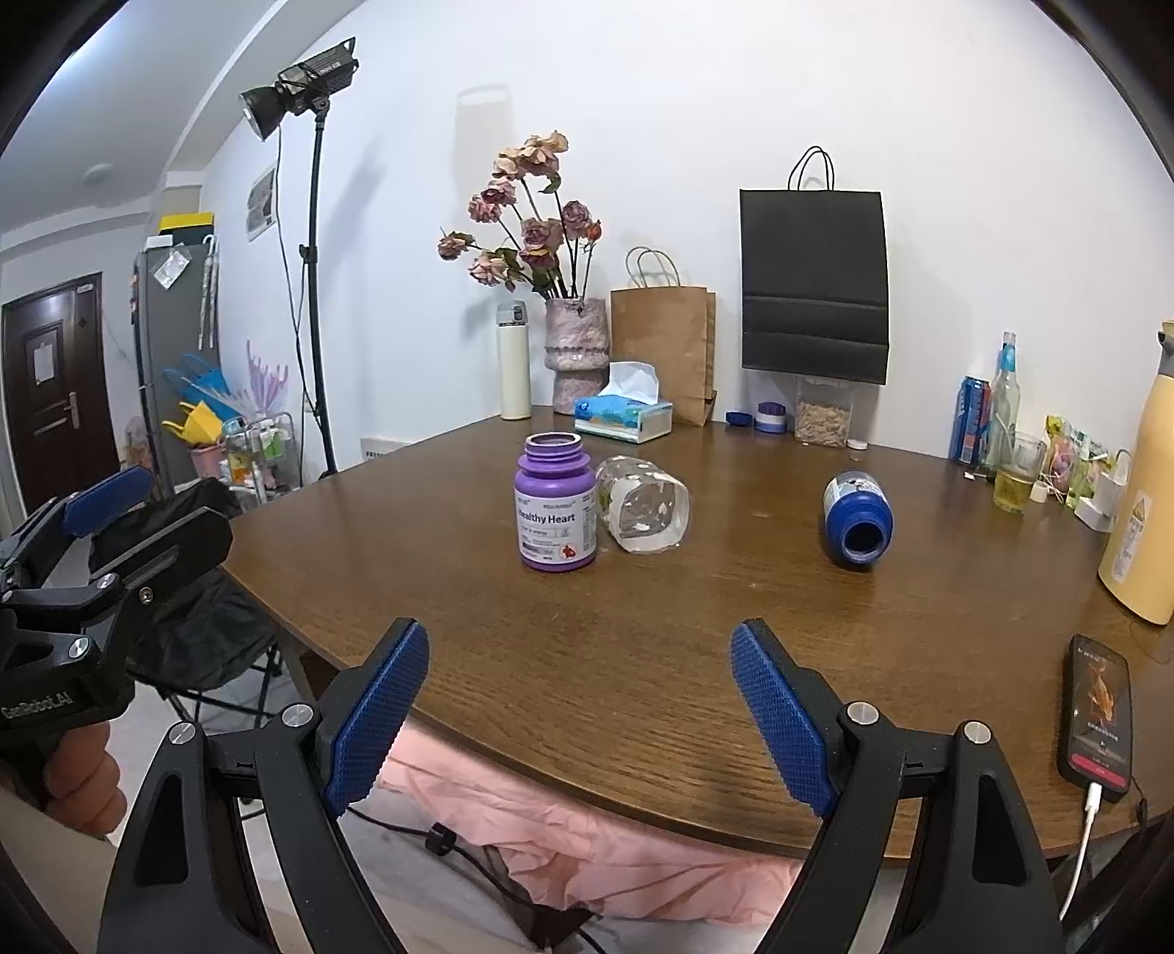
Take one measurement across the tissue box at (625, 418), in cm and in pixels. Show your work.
Physical span ≈ 16.0 cm
Opposite edges: (575, 413), (670, 424)
Span in pixels = √((670 - 575)² + (424 - 413)²) = 96 px
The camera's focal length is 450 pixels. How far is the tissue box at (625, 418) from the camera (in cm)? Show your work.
Depth = focal length × physical span / span in pixels = 450 × 16.0 / 96 = 75.0 cm
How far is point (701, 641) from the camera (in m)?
0.27
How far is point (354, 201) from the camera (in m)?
1.11
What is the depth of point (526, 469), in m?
0.33
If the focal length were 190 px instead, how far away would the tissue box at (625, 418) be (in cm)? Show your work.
Depth = focal length × physical span / span in pixels = 190 × 16.0 / 96 = 31.7 cm
